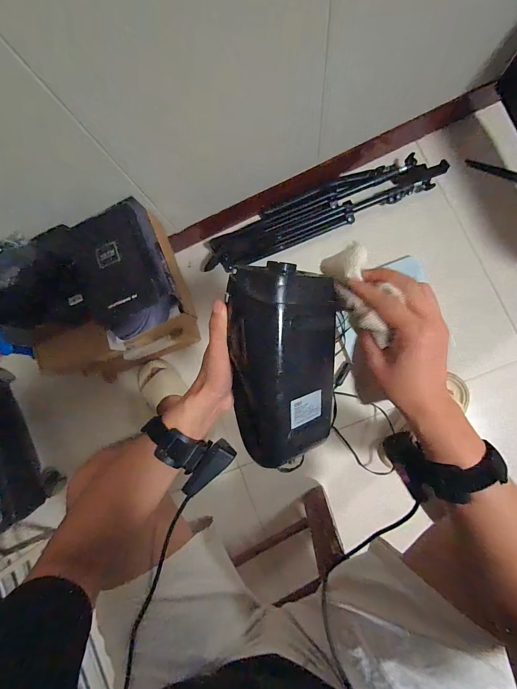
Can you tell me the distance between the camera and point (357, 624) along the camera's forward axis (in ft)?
1.253

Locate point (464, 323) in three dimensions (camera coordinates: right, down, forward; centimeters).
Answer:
(58.3, -5.9, 85.5)

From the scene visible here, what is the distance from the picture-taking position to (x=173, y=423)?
334 mm

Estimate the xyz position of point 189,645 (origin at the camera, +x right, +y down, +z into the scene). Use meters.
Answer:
(-0.089, 0.389, 0.391)

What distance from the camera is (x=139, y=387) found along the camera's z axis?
2.851 feet

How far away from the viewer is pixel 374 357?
286mm

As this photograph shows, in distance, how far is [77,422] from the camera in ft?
2.615

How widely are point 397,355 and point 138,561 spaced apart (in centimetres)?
38.5

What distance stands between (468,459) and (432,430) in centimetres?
3.7

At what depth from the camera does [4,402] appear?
856 mm

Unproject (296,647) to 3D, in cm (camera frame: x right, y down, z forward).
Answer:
(5.1, 40.6, 40.5)

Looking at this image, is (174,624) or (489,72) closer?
(174,624)

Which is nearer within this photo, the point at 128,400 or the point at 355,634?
the point at 355,634

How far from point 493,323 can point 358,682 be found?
0.815 m

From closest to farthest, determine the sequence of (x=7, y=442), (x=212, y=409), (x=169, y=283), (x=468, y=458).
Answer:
1. (x=468, y=458)
2. (x=212, y=409)
3. (x=169, y=283)
4. (x=7, y=442)

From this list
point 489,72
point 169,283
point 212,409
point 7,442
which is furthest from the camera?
point 7,442

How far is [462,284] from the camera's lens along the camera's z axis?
834 millimetres

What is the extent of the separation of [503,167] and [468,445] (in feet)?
2.982

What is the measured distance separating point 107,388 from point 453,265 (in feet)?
3.320

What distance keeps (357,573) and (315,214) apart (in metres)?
0.791

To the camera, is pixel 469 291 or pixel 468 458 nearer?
pixel 468 458

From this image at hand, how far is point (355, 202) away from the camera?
829 millimetres

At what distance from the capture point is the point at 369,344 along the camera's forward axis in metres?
0.289
